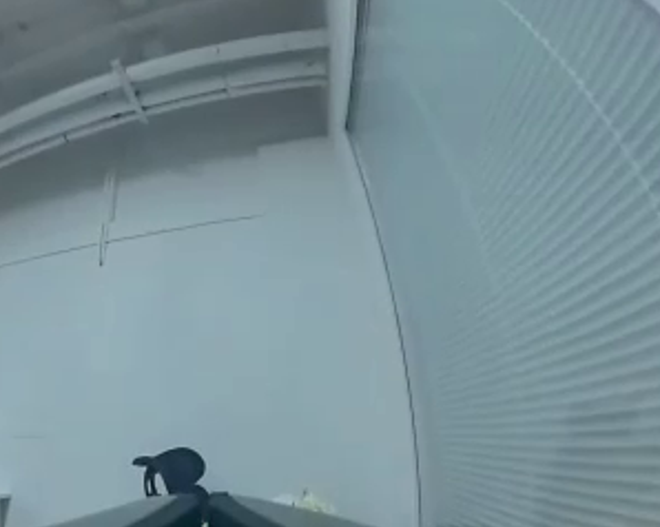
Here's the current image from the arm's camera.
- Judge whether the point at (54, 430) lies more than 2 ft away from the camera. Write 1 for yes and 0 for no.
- 1
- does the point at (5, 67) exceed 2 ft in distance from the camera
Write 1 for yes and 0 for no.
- 1
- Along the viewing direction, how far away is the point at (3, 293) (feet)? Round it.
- 4 ft.
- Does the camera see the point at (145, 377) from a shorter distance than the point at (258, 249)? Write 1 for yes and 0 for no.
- 1
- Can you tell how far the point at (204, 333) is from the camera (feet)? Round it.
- 5 ft.
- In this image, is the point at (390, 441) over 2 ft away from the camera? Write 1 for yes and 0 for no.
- 1
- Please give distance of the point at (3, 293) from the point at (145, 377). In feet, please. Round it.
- 4 ft.
